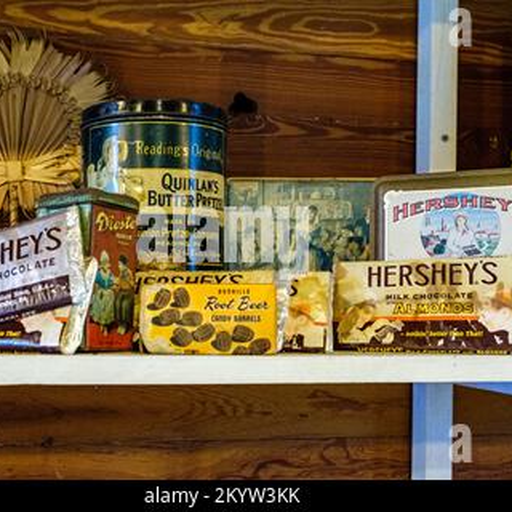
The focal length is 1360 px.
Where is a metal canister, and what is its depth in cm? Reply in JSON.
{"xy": [164, 175], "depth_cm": 133.6}
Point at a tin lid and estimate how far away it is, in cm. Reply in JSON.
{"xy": [156, 109], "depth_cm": 133.7}
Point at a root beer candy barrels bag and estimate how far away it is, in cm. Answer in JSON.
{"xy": [210, 312], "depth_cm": 122.7}
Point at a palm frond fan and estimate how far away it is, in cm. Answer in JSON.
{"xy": [5, 127], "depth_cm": 154.4}
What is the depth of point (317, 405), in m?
1.636
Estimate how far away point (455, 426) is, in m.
1.645
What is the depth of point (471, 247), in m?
1.339
